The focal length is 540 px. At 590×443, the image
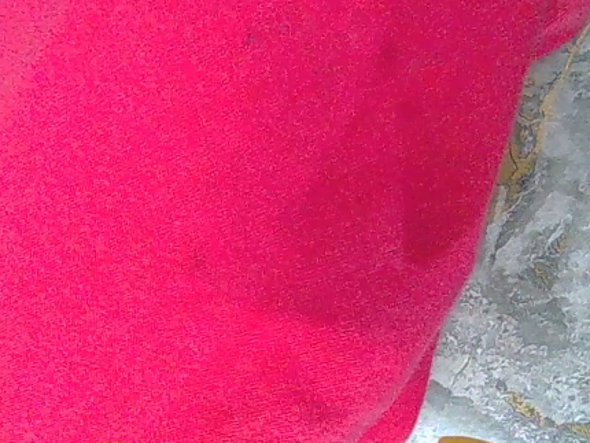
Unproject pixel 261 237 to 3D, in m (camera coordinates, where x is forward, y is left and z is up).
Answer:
(0.150, 0.009, -0.005)

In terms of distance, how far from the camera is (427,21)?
137mm

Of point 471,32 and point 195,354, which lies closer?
point 471,32

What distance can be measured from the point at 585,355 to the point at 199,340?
10.9 cm

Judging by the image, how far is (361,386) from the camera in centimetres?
14.4

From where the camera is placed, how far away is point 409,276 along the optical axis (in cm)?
14.4

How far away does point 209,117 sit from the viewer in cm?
15.1

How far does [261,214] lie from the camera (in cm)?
14.9

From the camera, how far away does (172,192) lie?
155 mm

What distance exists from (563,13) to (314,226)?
0.264ft

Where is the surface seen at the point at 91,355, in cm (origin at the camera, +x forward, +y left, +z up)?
(16.5, 6.5, -4.3)

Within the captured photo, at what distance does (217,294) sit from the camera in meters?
0.154

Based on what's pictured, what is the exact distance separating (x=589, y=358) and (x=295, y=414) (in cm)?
8.2

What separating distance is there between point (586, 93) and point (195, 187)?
105mm

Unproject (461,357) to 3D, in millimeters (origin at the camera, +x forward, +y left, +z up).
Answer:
(156, -49, -40)

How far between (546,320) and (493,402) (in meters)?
0.029

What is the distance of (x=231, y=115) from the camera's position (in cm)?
15.0

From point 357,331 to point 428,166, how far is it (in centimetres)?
4.7

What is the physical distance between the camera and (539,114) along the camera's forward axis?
143mm
